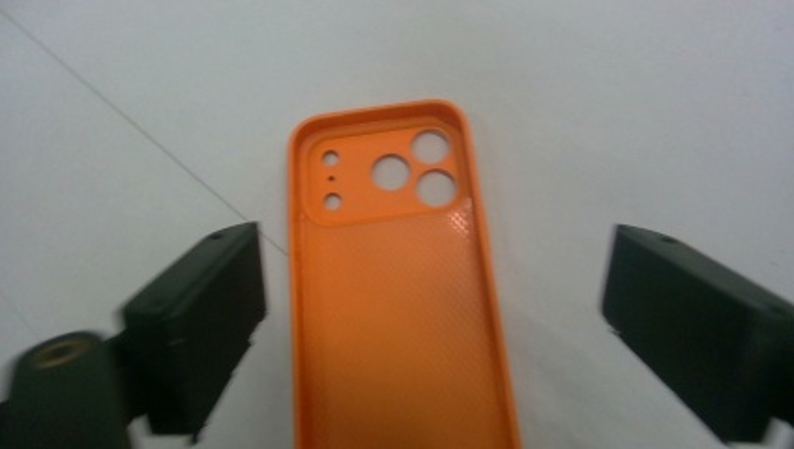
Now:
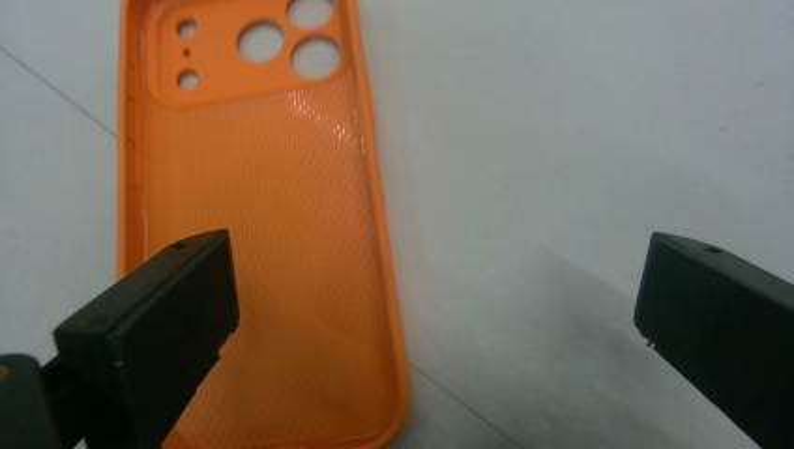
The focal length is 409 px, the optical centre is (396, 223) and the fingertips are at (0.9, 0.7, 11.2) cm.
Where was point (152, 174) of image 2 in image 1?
[309, 283]
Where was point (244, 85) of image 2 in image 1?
[378, 209]
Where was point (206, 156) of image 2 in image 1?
[351, 268]
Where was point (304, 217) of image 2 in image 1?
[431, 324]
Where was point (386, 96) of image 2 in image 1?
[495, 224]
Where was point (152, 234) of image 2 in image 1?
[312, 335]
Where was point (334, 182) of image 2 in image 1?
[455, 296]
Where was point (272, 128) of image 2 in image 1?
[403, 247]
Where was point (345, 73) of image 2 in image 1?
[461, 203]
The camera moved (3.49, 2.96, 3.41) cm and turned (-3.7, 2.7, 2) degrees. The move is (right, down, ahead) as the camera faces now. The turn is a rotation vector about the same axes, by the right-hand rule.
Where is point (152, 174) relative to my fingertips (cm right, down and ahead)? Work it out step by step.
In image 1: (309, 283)
Lens distortion: small
With the camera's turn undone = (309, 283) rotated by (3.7, -2.7, -2) degrees = (291, 260)
Shift in x = 291 − 152 = 139 px
Pixels from centre = 291 − 396 = -105 px
Depth = (focal length × move right − pixels from centre × move ahead) ÷ shift = (409 × 3.49 − (-105) × 3.41) ÷ 139 = (1427.41 − (-358.05)) ÷ 139 = 1785.46 ÷ 139 = 12.8 cm
Right of the camera = (x − centre x) × depth ÷ focal length = (152 − 396) × 12.8 ÷ 409 = -7.6 cm
Down from the camera = (y − centre y) × depth ÷ focal length = (174 − 223) × 12.8 ÷ 409 = -1.5 cm
From the fingertips = (right, down, depth) − fingertips = (-7.6, -1.5, 12.8) − (0.9, 0.7, 11.2) = (-8.5, -2.2, 1.6) cm
If I closed now, would that point be between the fingertips? no
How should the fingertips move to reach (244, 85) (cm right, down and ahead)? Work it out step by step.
In image 1: (378, 209)
Lens distortion: small
With the camera's turn undone = (378, 209) rotated by (3.7, -2.7, -2) degrees = (358, 183)
Shift in x = 358 − 244 = 114 px
Pixels from centre = 358 − 396 = -38 px
Depth = (focal length × move right − pixels from centre × move ahead) ÷ shift = (409 × 3.49 − (-38) × 3.41) ÷ 114 = (1427.41 − (-129.58)) ÷ 114 = 1556.99 ÷ 114 = 13.7 cm
Right of the camera = (x − centre x) × depth ÷ focal length = (244 − 396) × 13.7 ÷ 409 = -5.1 cm
Down from the camera = (y − centre y) × depth ÷ focal length = (85 − 223) × 13.7 ÷ 409 = -4.6 cm
From the fingertips = (right, down, depth) − fingertips = (-5.1, -4.6, 13.7) − (0.9, 0.7, 11.2) = (-6.0, -5.3, 2.5) cm
If I closed now, would that point be between the fingertips? no
